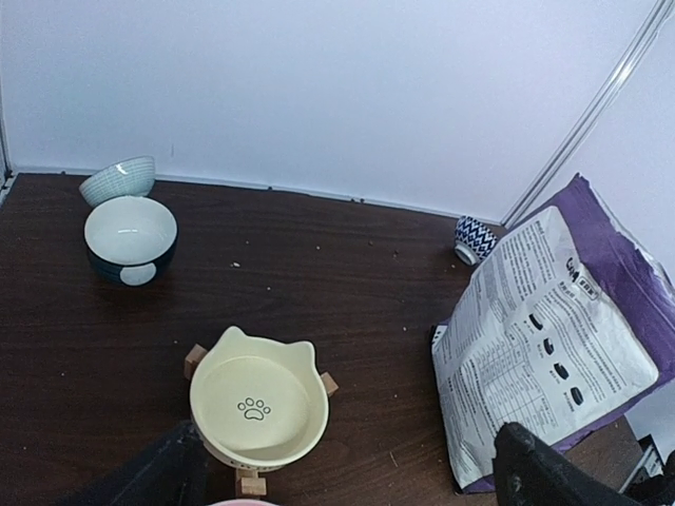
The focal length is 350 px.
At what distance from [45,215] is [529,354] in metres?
0.607

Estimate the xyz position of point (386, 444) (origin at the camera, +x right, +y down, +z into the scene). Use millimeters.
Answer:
(45, 203, 364)

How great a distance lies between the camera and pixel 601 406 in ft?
0.754

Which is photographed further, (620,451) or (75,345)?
(620,451)

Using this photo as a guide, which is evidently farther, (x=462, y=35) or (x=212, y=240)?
(x=462, y=35)

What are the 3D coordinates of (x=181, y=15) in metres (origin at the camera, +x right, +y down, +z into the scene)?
(-0.222, -0.335, 0.363)

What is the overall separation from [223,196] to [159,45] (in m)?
0.257

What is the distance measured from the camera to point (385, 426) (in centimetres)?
38.2

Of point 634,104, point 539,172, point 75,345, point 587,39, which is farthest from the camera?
point 539,172

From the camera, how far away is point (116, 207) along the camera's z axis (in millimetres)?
355

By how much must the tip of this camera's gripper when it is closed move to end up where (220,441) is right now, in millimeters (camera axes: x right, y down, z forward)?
(-110, 101, 176)

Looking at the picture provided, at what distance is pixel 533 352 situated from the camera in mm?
291

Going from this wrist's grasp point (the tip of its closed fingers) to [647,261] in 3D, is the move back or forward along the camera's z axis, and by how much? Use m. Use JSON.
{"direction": "forward", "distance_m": 0.107}

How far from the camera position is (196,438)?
0.091 metres

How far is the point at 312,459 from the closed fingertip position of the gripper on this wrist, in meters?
0.273

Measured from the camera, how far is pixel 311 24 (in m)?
0.436

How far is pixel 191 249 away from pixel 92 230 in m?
0.144

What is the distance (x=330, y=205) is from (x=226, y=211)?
201mm

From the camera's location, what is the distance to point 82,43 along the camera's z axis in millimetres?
328

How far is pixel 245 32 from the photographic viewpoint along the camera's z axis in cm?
41.4

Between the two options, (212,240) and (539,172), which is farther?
(539,172)

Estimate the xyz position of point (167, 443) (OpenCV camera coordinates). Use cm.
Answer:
(-4.6, 4.6, 7.5)

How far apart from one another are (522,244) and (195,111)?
19.21 inches

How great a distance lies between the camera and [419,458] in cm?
36.7

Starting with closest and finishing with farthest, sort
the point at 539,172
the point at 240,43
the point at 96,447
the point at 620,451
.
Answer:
1. the point at 96,447
2. the point at 240,43
3. the point at 620,451
4. the point at 539,172

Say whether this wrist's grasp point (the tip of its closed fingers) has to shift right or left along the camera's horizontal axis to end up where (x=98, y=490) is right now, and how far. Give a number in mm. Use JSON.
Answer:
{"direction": "left", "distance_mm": 53}

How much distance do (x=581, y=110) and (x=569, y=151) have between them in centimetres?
11.8
